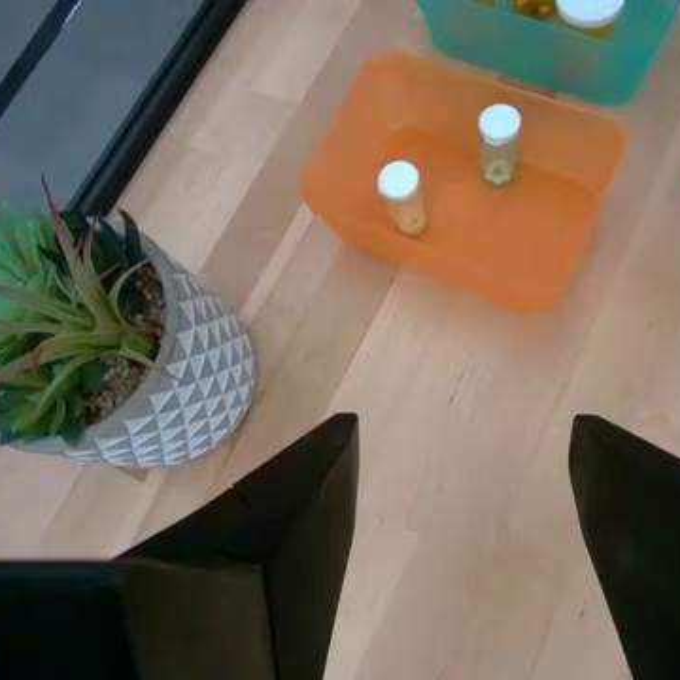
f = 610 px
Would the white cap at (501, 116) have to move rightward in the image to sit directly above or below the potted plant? No.
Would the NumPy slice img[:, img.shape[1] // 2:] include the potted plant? No.
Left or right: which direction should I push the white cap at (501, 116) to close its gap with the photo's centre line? Left.
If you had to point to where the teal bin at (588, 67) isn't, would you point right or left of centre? Left.
